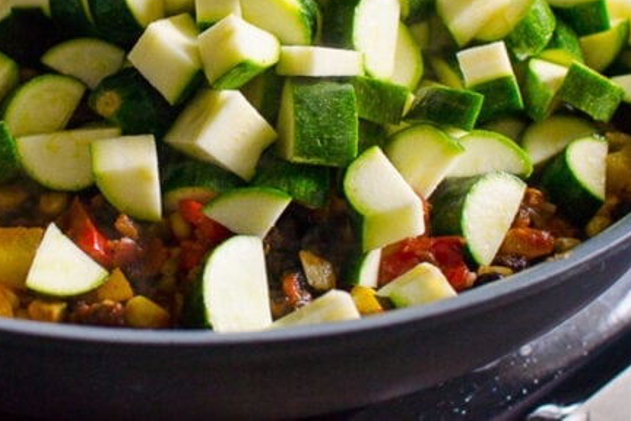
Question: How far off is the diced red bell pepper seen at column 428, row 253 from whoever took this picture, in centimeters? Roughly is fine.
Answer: 47 centimeters

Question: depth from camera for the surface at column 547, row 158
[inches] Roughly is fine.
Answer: 20 inches

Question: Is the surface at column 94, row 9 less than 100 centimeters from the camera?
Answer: Yes

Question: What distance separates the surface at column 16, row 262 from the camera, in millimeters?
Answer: 466 millimeters

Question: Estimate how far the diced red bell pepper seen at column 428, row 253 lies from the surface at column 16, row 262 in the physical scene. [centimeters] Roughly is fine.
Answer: 11 centimeters

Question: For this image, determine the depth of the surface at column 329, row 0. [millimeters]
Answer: 504 millimeters

